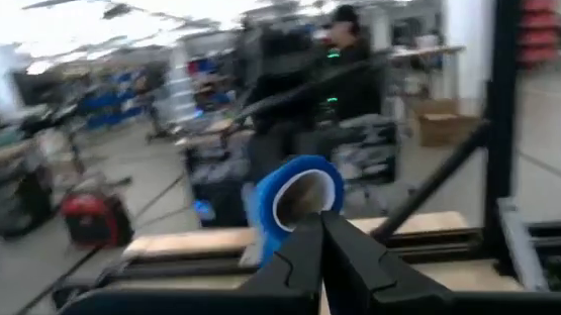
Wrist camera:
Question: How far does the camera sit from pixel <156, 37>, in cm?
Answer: About 431.2 cm.

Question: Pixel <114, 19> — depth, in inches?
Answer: It's about 167.3 in away.

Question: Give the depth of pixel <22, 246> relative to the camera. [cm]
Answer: Pixel <22, 246> sits about 306.2 cm away.

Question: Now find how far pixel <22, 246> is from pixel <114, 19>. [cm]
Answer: Just about 285.5 cm.

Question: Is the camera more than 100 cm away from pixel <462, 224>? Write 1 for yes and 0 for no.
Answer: 0

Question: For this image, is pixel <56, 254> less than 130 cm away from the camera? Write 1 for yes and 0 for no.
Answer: 0

